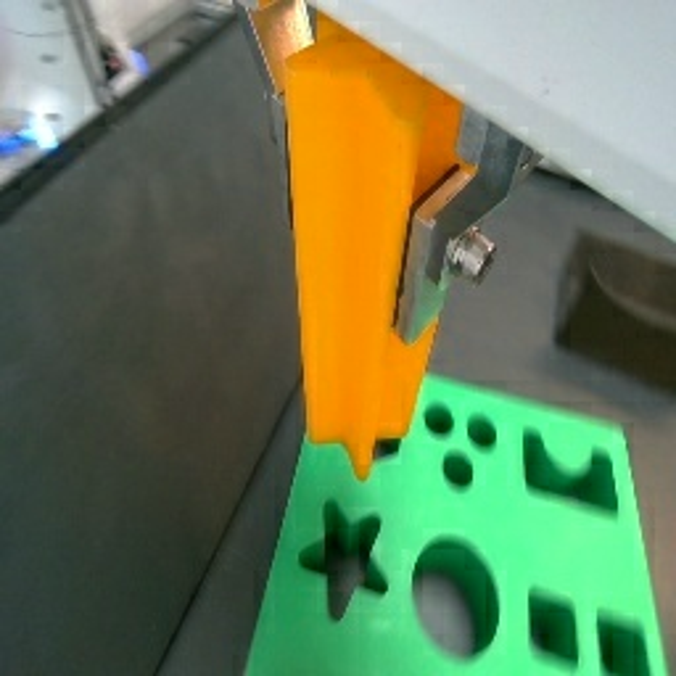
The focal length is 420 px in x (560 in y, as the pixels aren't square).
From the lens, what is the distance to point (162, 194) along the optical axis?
306mm

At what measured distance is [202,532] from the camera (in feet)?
0.979

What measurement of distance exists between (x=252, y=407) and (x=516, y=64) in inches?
11.76

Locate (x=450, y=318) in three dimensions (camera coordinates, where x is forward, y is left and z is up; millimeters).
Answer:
(424, -123, 18)

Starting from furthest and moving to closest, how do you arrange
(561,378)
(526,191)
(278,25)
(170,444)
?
1. (526,191)
2. (561,378)
3. (170,444)
4. (278,25)

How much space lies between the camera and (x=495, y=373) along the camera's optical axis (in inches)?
15.39

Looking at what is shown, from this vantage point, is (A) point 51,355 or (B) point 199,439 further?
(B) point 199,439

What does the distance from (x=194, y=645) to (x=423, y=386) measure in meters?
0.213

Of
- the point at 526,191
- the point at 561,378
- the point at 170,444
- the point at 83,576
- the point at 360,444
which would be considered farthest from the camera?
the point at 526,191

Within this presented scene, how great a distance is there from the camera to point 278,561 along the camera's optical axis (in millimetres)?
256

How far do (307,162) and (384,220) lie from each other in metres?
0.025

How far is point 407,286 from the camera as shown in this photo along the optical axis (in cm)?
12.4

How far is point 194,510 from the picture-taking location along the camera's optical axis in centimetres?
29.6

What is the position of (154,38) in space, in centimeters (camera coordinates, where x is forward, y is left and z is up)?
(82.1, 35.2, 45.6)

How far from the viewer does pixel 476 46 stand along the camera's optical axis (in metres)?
0.068

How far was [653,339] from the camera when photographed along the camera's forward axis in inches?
14.04

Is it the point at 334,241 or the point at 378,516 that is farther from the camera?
the point at 378,516

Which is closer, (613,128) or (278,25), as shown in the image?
(613,128)

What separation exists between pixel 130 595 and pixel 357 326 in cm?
21.8

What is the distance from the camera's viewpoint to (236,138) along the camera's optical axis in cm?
35.8

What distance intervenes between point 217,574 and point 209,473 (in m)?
0.054

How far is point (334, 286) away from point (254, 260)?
230 millimetres

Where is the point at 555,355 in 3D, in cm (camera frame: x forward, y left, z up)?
(40.2, -22.1, -1.0)
